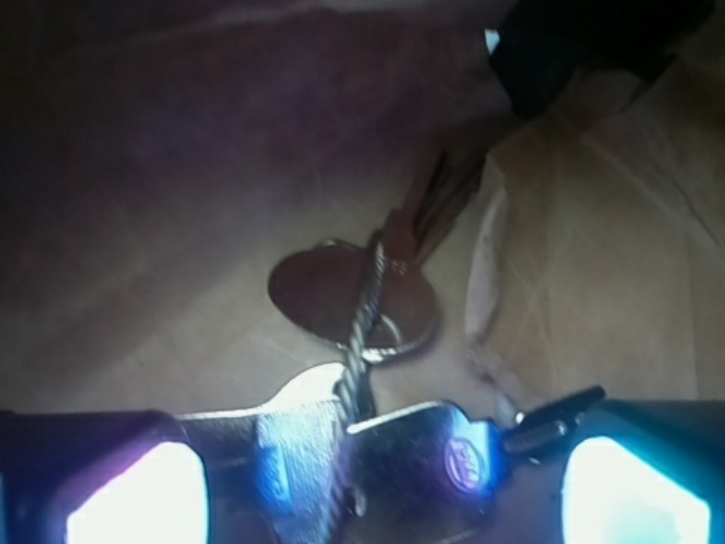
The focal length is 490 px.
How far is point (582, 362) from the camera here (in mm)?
90

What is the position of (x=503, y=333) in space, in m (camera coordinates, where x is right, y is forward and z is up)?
(0.027, 0.092, -0.012)

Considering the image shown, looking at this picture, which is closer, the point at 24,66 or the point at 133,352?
the point at 24,66

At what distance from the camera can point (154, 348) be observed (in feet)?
0.309

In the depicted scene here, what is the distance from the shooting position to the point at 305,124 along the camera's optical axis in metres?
0.098

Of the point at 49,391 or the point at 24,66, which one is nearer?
the point at 24,66

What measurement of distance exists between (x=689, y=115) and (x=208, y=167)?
3.63 inches

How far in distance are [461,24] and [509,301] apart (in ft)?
0.186

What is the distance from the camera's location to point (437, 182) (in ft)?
0.344

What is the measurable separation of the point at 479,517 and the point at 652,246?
6.3cm

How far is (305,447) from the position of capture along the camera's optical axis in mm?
87

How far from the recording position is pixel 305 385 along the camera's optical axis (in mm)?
91

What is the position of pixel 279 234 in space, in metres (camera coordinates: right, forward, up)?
(-0.017, 0.101, 0.008)

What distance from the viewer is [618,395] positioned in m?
0.088

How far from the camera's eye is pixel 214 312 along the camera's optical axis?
0.097 m

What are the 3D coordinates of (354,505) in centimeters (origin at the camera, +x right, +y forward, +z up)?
(-0.1, 8.2, -3.9)

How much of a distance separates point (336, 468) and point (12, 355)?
62 mm

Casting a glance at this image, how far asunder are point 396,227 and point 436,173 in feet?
0.050

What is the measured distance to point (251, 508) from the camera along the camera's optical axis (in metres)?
0.084

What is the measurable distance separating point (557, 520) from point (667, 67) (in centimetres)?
8.1

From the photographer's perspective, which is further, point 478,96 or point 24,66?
point 478,96
